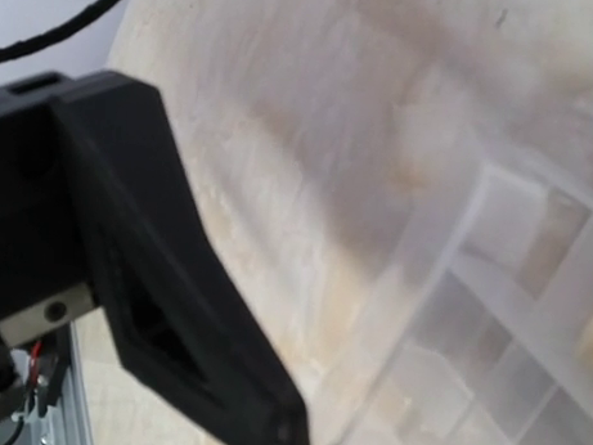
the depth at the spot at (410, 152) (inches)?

6.9

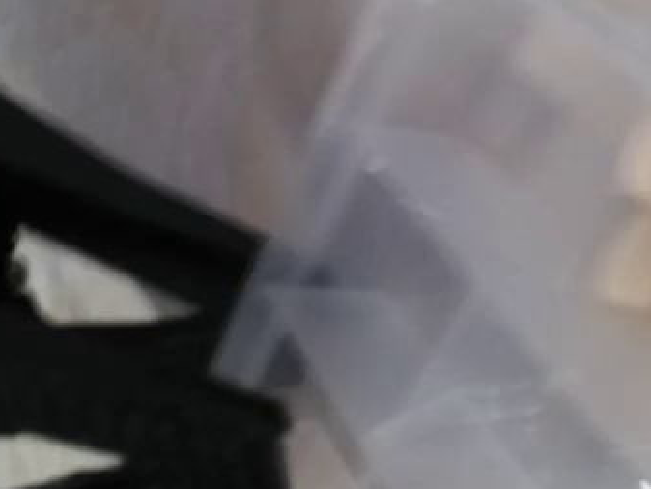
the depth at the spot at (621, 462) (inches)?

3.9

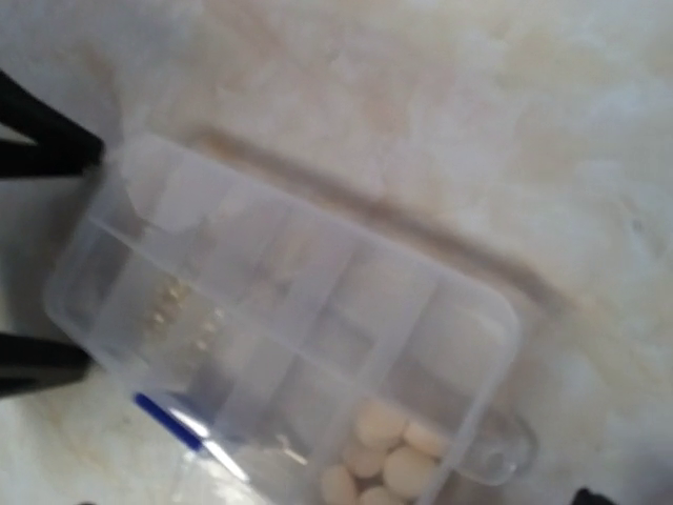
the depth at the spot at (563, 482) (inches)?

4.4

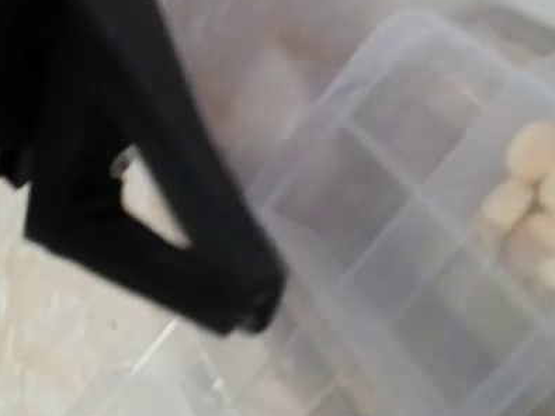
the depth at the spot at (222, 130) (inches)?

7.5

